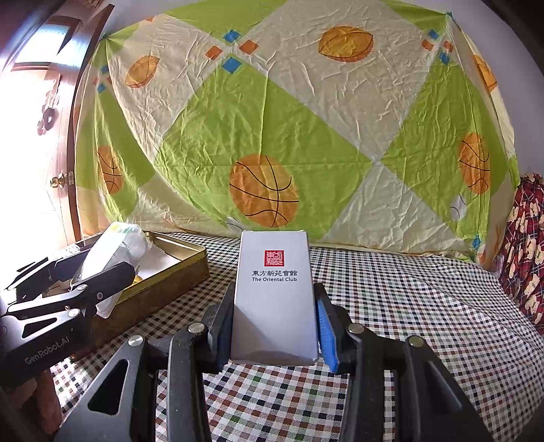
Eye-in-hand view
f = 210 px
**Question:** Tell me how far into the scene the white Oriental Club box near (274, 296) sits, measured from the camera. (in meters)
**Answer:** 0.100

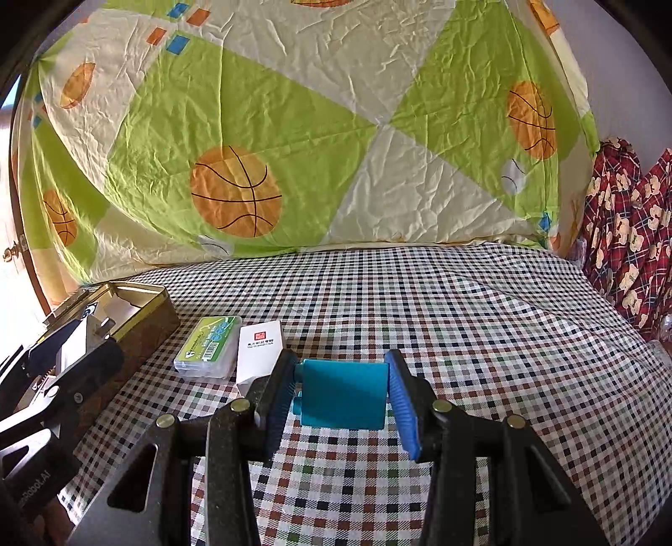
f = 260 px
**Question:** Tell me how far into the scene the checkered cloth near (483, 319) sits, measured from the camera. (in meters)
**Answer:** 0.255

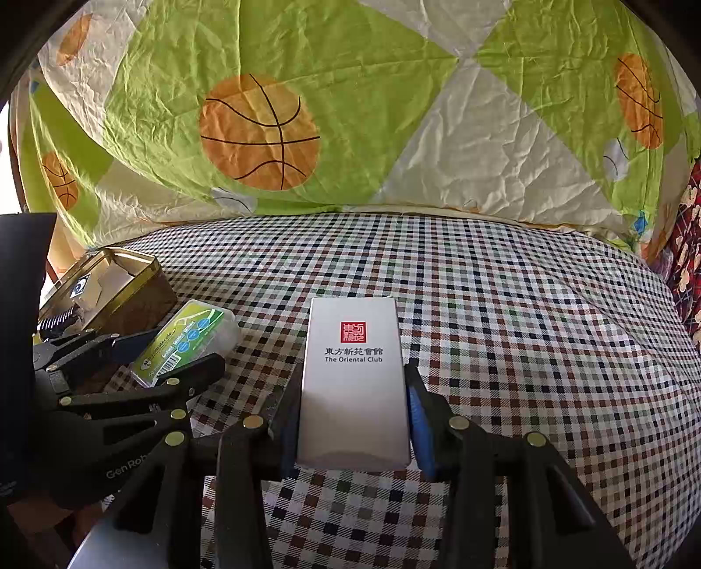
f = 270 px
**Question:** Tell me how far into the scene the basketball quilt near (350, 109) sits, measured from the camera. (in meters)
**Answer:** 0.235

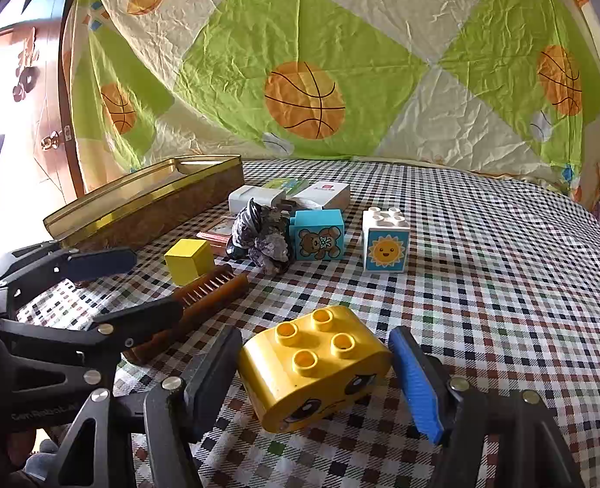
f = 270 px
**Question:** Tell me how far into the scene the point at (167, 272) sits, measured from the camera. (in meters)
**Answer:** 0.212

